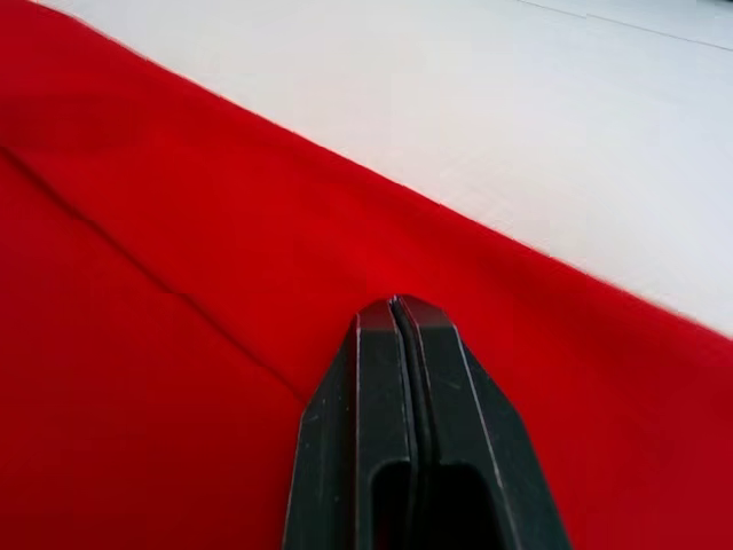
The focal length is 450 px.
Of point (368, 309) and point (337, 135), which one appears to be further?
point (337, 135)

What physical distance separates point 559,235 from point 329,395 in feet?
0.284

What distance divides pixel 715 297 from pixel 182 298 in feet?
0.413

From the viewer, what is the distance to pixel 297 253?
11.2cm

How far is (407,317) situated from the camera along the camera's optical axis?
0.078 meters

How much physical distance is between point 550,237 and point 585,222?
1.6 cm

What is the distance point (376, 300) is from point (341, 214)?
36 mm

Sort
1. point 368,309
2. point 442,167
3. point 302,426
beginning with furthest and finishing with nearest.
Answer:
point 442,167, point 368,309, point 302,426

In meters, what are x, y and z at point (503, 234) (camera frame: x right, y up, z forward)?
(0.037, 0.010, 0.120)

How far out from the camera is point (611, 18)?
0.813 ft

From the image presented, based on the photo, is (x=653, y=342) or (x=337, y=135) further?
(x=337, y=135)

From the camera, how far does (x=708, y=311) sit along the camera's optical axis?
10.2 centimetres

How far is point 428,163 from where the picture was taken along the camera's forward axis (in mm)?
145

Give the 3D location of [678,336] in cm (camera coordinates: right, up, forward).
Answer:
(6.8, -1.4, 9.6)

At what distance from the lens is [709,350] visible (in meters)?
0.093

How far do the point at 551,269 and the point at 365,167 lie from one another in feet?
0.204

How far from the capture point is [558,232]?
123mm

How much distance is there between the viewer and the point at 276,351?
0.305 feet

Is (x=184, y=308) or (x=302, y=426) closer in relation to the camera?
(x=302, y=426)

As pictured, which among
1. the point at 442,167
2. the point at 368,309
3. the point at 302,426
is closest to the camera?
the point at 302,426

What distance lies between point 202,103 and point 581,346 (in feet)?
0.465

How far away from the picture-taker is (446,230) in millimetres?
119

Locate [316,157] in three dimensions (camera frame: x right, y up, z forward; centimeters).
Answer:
(-1.5, 3.5, 13.9)
